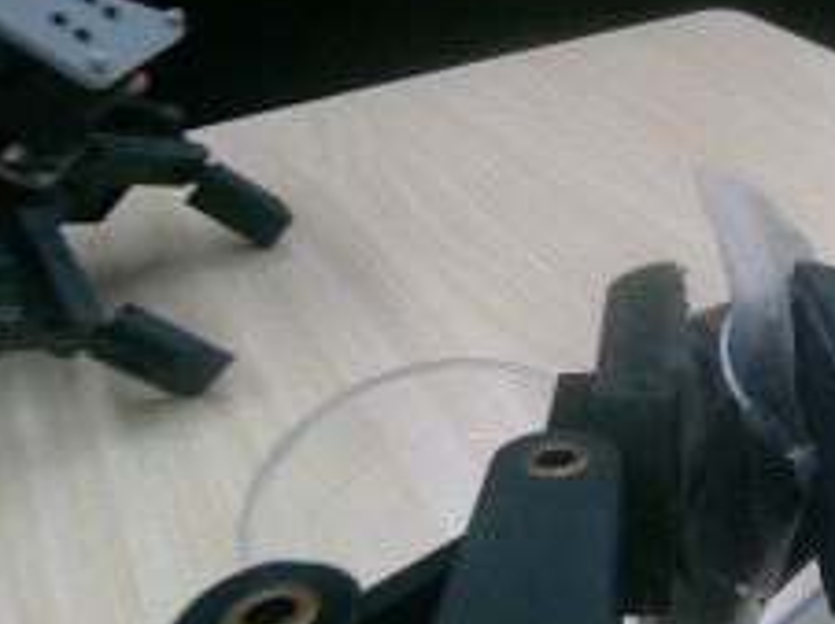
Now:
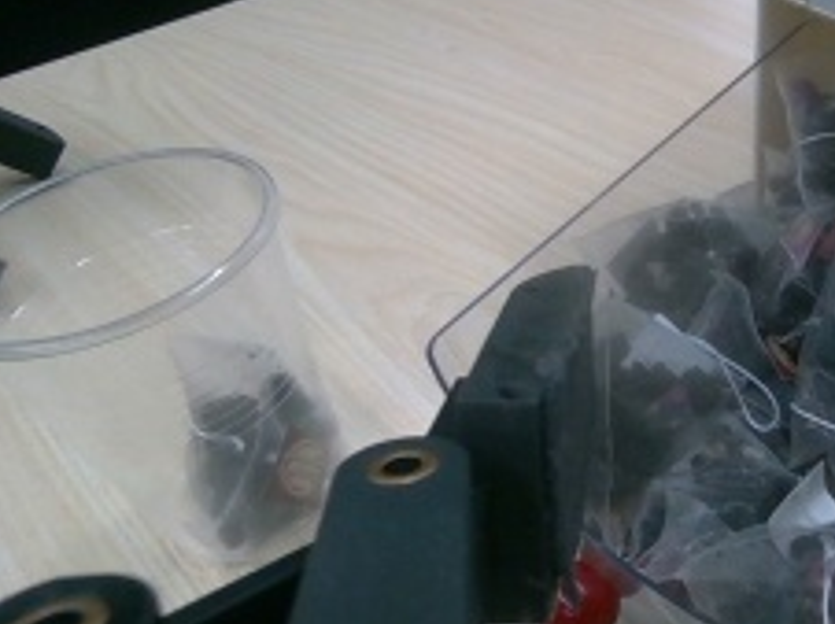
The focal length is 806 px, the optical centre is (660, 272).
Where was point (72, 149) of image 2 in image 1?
[296, 222]
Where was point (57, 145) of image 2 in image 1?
[285, 220]
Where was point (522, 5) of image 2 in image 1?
[739, 123]
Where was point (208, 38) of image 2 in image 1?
[425, 109]
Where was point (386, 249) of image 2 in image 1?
hidden
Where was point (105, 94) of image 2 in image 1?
[324, 157]
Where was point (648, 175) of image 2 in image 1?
out of view
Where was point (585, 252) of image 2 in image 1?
out of view
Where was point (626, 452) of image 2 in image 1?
out of view
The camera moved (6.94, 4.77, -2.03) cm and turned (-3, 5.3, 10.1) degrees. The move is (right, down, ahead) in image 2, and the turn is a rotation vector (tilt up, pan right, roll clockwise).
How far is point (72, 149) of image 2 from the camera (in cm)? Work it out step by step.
Same point in image 1: (296, 222)
Lens distortion: small
Corrected for the turn = (296, 222) rotated by (3, -5.3, -10.1) degrees = (194, 251)
Disparity in x = 194 - 72 = 122 px
Pixels from centre = 194 - 660 = -466 px
Depth = (focal length * move right - pixels from centre * move ahead) / disparity = (806 * 6.94 - (-466) * (-2.03)) / 122 = (5593.64 - 945.98) / 122 = 4647.66 / 122 = 38.1 cm
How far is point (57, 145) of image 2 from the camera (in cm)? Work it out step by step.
Same point in image 1: (285, 220)
Lens distortion: small
Corrected for the turn = (285, 220) rotated by (3, -5.3, -10.1) degrees = (182, 251)
Disparity in x = 182 - 57 = 125 px
Pixels from centre = 182 - 660 = -478 px
Depth = (focal length * move right - pixels from centre * move ahead) / disparity = (806 * 6.94 - (-478) * (-2.03)) / 125 = (5593.64 - 970.34) / 125 = 4623.3 / 125 = 37.0 cm
